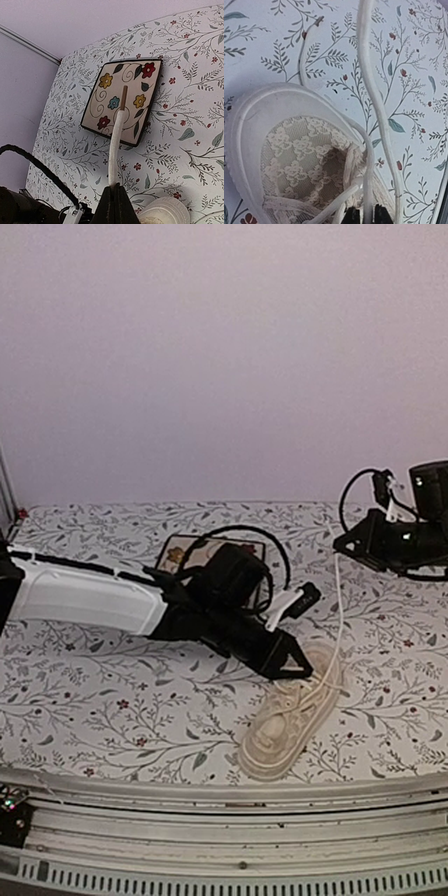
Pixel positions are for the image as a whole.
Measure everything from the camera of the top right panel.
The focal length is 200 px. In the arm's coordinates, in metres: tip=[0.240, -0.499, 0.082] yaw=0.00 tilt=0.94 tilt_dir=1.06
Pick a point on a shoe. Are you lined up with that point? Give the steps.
Shoe: at (286, 151)
Going straight down, the gripper lands at: (334, 205)
Gap right in the image ≈ -0.036 m
Gap up in the image ≈ 0.033 m
Image right, in the arm's axes = (cos(yaw), sin(yaw)) = (cos(0.00), sin(0.00)) = (1.000, 0.000)
Image up, in the arm's axes = (-sin(yaw), cos(yaw)) = (0.000, 1.000)
Move = gap right × image right + gap up × image up = -0.036 × (1.000, 0.000) + 0.033 × (0.000, 1.000) = (-0.036, 0.033) m
Target = tip + move = (0.240, -0.499) + (-0.036, 0.033) = (0.204, -0.466) m
Length of the move = √((-0.036)² + 0.033²) = 0.049 m
Lined up (within 0.02 m)? 0.049 ≥ 0.02, so no
